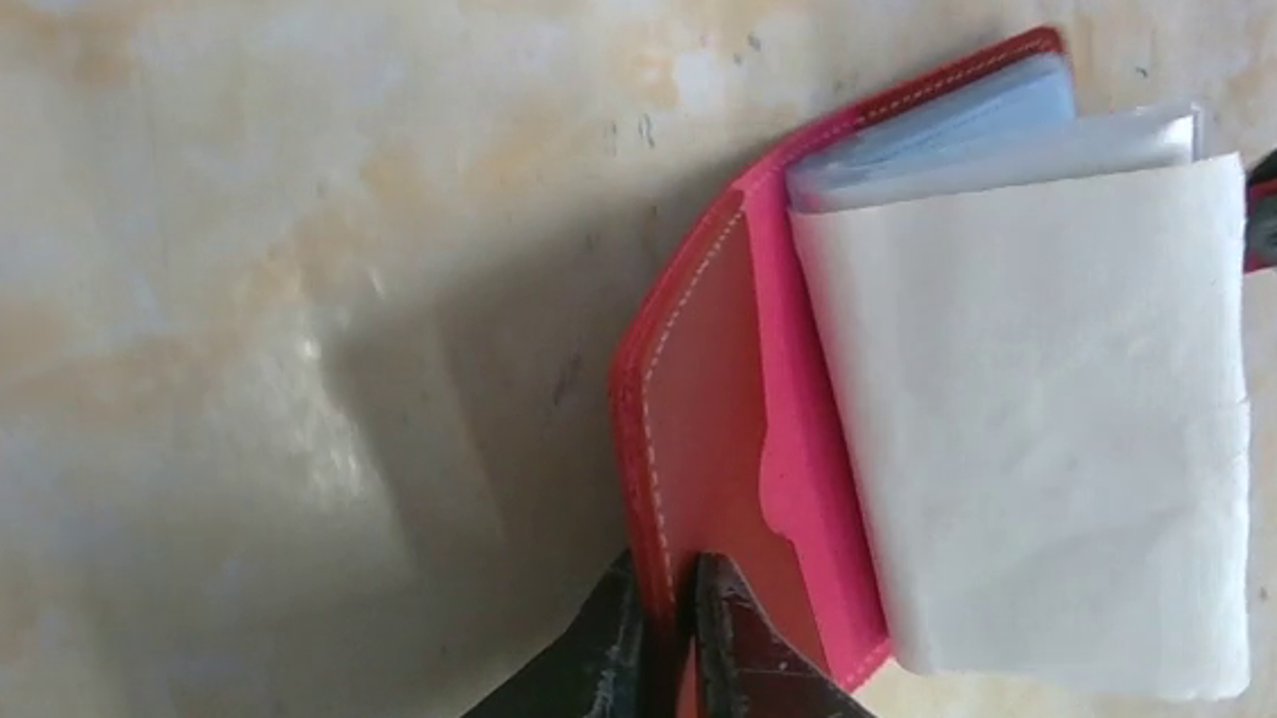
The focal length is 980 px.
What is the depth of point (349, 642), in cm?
12.6
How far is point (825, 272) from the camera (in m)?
0.16
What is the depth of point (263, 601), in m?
0.12
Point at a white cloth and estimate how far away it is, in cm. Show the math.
Position in the image: (1026, 304)
Edges: (857, 475), (1249, 423)
Apparent span = √((1249 − 857)² + (475 − 423)²) = 395 px
Physical span ≈ 6.3 cm
Distance = focal length × physical span / apparent span = 980 × 6.3 / 395 = 15.6 cm
